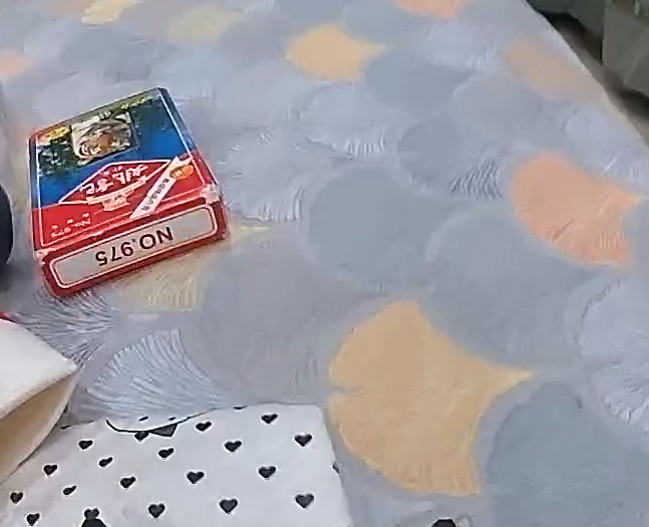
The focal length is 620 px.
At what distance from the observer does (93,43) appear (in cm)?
34.1

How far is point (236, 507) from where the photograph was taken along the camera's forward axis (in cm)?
11.6

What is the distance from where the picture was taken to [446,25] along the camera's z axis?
0.306m

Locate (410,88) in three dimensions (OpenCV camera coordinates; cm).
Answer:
(3.7, -7.5, 25.7)

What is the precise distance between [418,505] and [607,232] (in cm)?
11.1

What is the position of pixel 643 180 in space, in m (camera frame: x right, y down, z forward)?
(0.115, -0.035, 0.203)

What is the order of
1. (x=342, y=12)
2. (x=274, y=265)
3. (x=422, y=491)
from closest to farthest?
1. (x=422, y=491)
2. (x=274, y=265)
3. (x=342, y=12)

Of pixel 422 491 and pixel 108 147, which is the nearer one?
pixel 422 491

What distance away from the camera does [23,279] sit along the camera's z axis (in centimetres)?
19.0

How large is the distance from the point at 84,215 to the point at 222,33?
180 millimetres

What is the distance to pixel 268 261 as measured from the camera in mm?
184

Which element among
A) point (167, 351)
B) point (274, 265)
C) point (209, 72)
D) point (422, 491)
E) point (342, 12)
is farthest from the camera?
point (342, 12)

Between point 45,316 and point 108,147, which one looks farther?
point 108,147

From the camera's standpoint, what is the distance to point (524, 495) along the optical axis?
123 mm

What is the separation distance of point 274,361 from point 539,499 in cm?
7.4

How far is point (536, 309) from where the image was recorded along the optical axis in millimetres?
163

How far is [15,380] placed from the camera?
120 millimetres

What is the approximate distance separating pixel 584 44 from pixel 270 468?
50.87 inches

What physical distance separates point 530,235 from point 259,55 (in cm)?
17.1

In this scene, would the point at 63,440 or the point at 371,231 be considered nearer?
the point at 63,440

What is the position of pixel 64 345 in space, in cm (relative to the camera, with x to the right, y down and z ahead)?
(-7.5, 2.2, 16.7)

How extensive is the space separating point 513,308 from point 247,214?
0.294ft

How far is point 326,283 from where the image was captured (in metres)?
0.175
